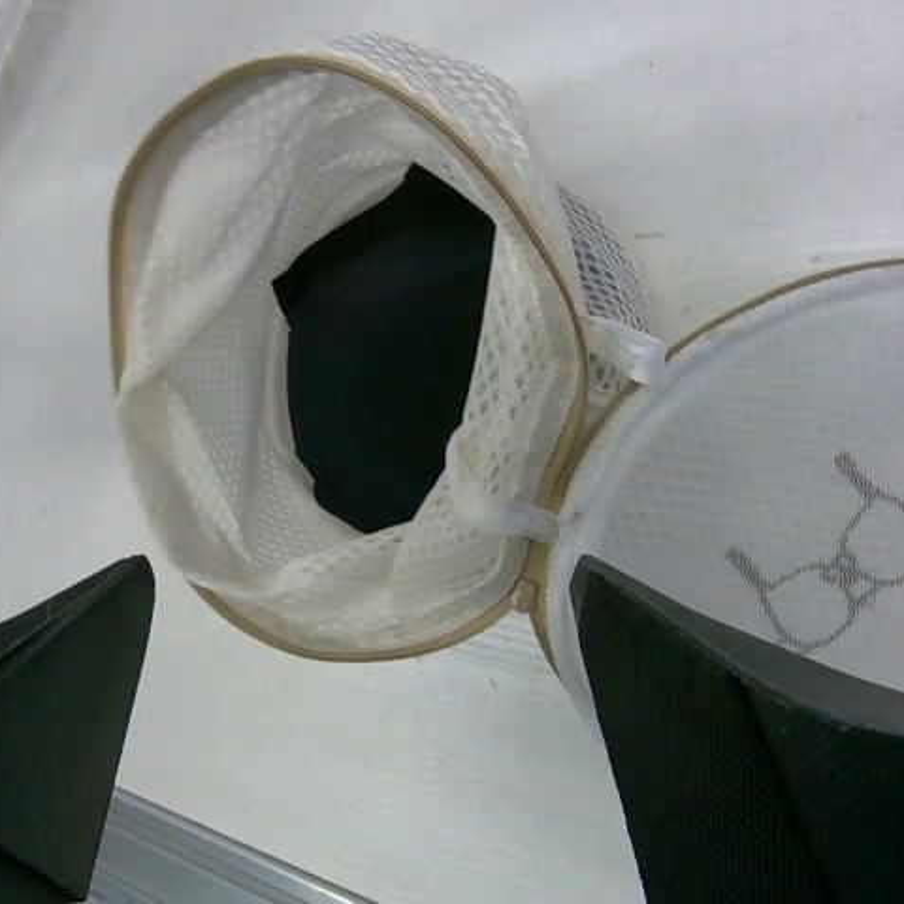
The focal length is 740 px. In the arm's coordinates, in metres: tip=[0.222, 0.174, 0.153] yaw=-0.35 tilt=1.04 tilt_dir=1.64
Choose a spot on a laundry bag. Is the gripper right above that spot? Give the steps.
Laundry bag: at (292, 142)
Going straight down, the gripper lands at: (487, 536)
Offset right in the picture ~ -0.052 m
Offset up in the picture ~ 0.114 m
Picture right, in the arm's axes = (cos(yaw), sin(yaw)) = (cos(-0.35), sin(-0.35)) = (0.939, -0.343)
Picture up, in the arm's axes = (-sin(yaw), cos(yaw)) = (0.343, 0.939)
Move = offset right * picture right + offset up * picture up = -0.052 * (0.939, -0.343) + 0.114 * (0.343, 0.939) = (-0.010, 0.125) m
Goal = tip + move = (0.222, 0.174) + (-0.010, 0.125) = (0.212, 0.299) m
Length of the move = sqrt((-0.010)**2 + 0.125**2) = 0.125 m
Lined up (within 0.02 m)? 0.125 >= 0.02, so no
